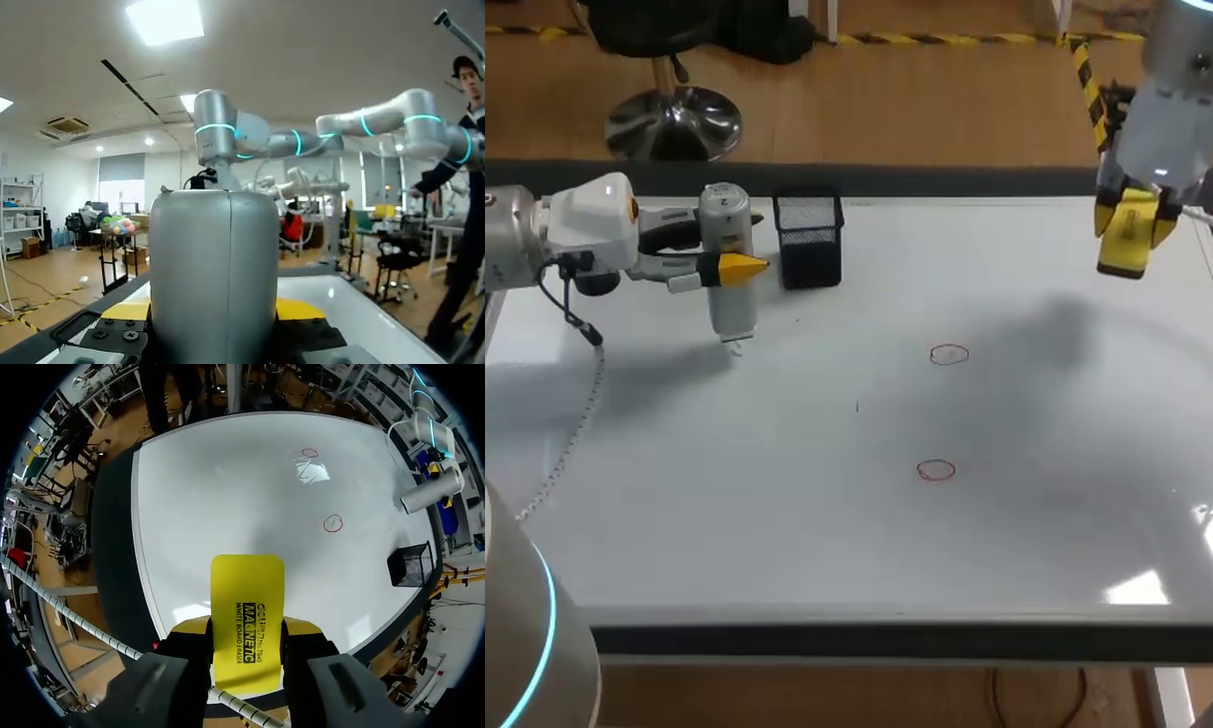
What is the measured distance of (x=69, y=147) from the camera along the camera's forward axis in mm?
3990

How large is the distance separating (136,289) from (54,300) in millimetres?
2032

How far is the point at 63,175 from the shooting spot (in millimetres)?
3966

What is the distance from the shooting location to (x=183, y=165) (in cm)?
496.6

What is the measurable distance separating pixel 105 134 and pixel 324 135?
444.7cm

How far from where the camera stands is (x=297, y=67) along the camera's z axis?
2365mm

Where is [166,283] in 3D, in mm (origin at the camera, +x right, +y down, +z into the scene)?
(-26, 35, 67)

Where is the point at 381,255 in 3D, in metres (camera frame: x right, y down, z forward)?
(1.514, 0.716, 1.887)

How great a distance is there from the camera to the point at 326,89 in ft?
9.215

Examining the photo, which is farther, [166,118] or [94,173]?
[94,173]

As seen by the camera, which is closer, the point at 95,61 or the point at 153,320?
the point at 153,320

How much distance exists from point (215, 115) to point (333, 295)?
528 millimetres

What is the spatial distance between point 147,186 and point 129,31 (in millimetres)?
3912

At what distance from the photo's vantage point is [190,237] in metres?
0.068

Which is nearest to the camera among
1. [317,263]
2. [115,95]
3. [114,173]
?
[317,263]

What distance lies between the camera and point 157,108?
129.30 inches

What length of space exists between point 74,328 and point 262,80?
9.904ft

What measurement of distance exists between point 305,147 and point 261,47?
1.856 meters

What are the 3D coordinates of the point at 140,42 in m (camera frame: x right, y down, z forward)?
(-0.941, -1.440, 1.678)

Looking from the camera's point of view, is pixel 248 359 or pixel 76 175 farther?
pixel 76 175

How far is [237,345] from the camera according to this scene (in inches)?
2.47

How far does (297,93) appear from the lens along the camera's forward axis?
3021 mm

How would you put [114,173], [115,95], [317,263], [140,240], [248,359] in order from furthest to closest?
[114,173], [140,240], [115,95], [317,263], [248,359]
